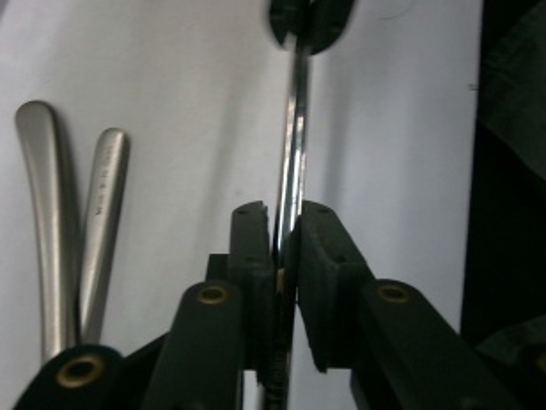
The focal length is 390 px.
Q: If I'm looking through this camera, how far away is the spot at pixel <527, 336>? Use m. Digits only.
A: 0.190
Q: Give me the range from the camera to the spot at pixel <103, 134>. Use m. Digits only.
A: 0.157
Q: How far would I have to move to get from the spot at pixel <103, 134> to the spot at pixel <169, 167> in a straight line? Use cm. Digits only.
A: 3.2
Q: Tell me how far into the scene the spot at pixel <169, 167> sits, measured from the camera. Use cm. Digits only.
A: 15.6
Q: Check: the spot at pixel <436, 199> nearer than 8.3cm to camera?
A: no
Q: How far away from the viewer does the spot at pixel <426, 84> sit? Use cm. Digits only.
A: 16.6
